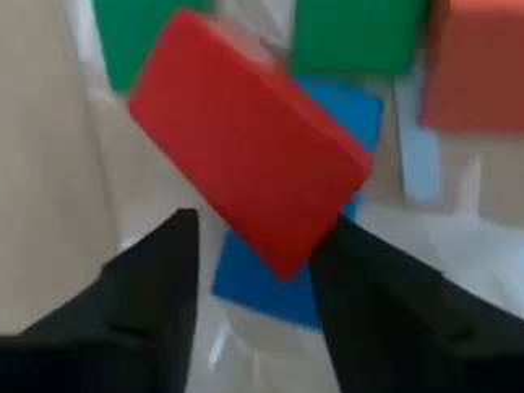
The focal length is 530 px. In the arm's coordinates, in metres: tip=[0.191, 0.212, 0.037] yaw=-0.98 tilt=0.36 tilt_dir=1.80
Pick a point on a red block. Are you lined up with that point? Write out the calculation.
Red block: at (247, 166)
Going straight down, the gripper lands at: (263, 224)
Gap right in the image ≈ -0.001 m
Gap up in the image ≈ 0.015 m
Image right, in the arm's axes = (cos(yaw), sin(yaw)) = (cos(-0.98), sin(-0.98)) = (0.557, -0.830)
Image up, in the arm's axes = (-sin(yaw), cos(yaw)) = (0.830, 0.557)
Move = gap right × image right + gap up × image up = -0.001 × (0.557, -0.830) + 0.015 × (0.830, 0.557) = (0.012, 0.009) m
New position = tip + move = (0.191, 0.212) + (0.012, 0.009) = (0.203, 0.221) m
Length of the move = √(0.012² + 0.009²) = 0.015 m
Lined up (within 0.02 m)? 0.015 < 0.02, so yes
